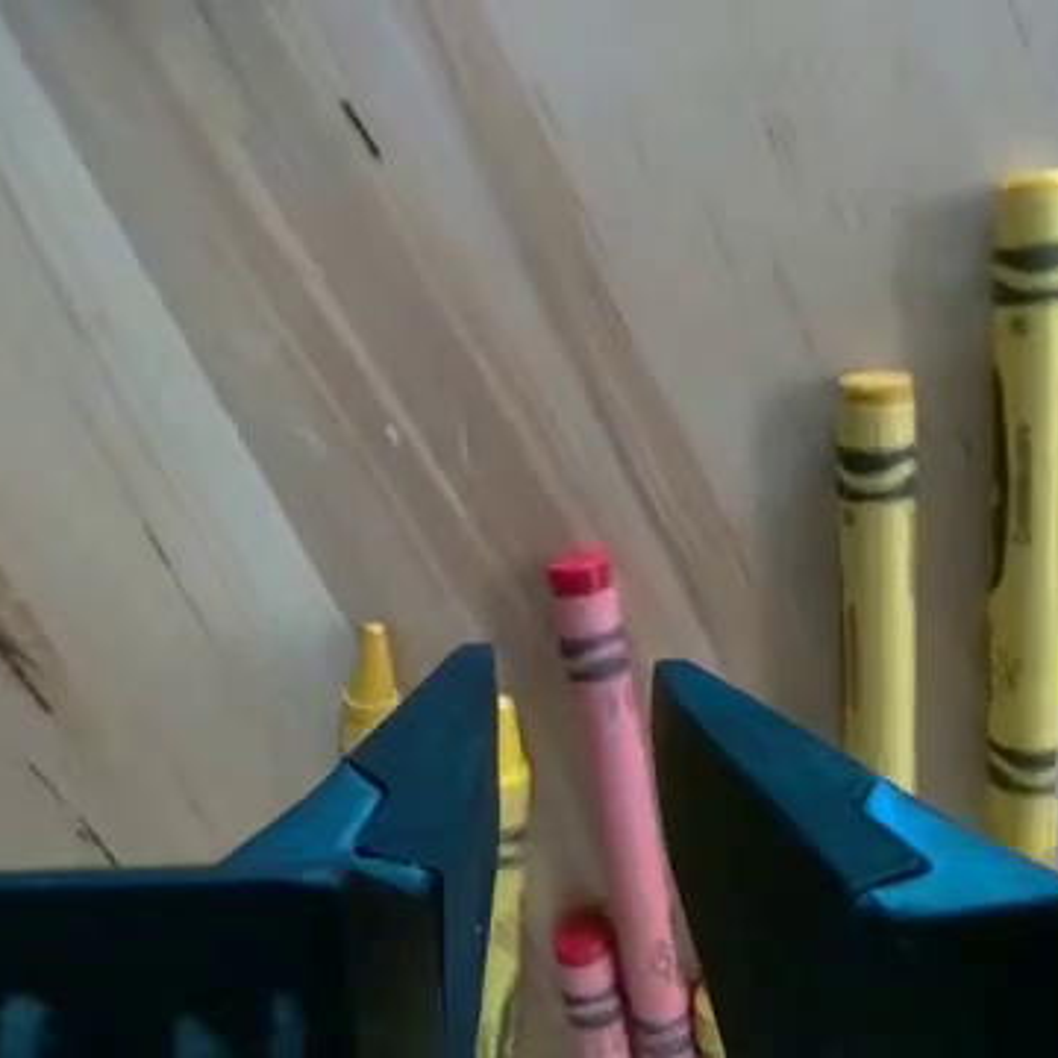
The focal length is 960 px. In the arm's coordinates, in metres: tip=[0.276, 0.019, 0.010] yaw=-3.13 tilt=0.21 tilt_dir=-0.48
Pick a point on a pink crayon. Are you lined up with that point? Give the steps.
Pink crayon: at (592, 633)
Going straight down, the gripper lands at: (611, 634)
Offset right in the picture ≈ -0.003 m
Offset up in the picture ≈ 0.000 m
Picture right, in the arm's axes = (cos(yaw), sin(yaw)) = (cos(-3.13), sin(-3.13)) = (-1.000, -0.012)
Picture up, in the arm's axes = (-sin(yaw), cos(yaw)) = (0.012, -1.000)
Move = offset right × picture right + offset up × picture up = -0.003 × (-1.000, -0.012) + 0.000 × (0.012, -1.000) = (0.003, 0.000) m
New position = tip + move = (0.276, 0.019) + (0.003, 0.000) = (0.279, 0.019) m
Length of the move = √(0.003² + 0.000²) = 0.003 m
Lined up (within 0.02 m)? 0.003 < 0.02, so yes
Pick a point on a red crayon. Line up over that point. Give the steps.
Red crayon: at (586, 953)
Going straight down, the gripper lands at: (611, 634)
Offset right in the picture ≈ -0.003 m
Offset up in the picture ≈ -0.052 m
Picture right, in the arm's axes = (cos(yaw), sin(yaw)) = (cos(-3.13), sin(-3.13)) = (-1.000, -0.012)
Picture up, in the arm's axes = (-sin(yaw), cos(yaw)) = (0.012, -1.000)
Move = offset right × picture right + offset up × picture up = -0.003 × (-1.000, -0.012) + (-0.052) × (0.012, -1.000) = (0.002, 0.052) m
New position = tip + move = (0.276, 0.019) + (0.002, 0.052) = (0.278, 0.071) m
Length of the move = √(0.002² + 0.052²) = 0.052 m
Lined up already (within 0.02 m)? 0.052 ≥ 0.02, so no
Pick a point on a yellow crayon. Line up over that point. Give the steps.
Yellow crayon: at (1041, 195)
Going straight down, the gripper lands at: (611, 634)
Offset right in the picture ≈ 0.046 m
Offset up in the picture ≈ 0.055 m
Picture right, in the arm's axes = (cos(yaw), sin(yaw)) = (cos(-3.13), sin(-3.13)) = (-1.000, -0.012)
Picture up, in the arm's axes = (-sin(yaw), cos(yaw)) = (0.012, -1.000)
Move = offset right × picture right + offset up × picture up = 0.046 × (-1.000, -0.012) + 0.055 × (0.012, -1.000) = (-0.045, -0.056) m
New position = tip + move = (0.276, 0.019) + (-0.045, -0.056) = (0.231, -0.037) m
Length of the move = √((-0.045)² + (-0.056)²) = 0.072 m
Lined up already (within 0.02 m)? 0.072 ≥ 0.02, so no
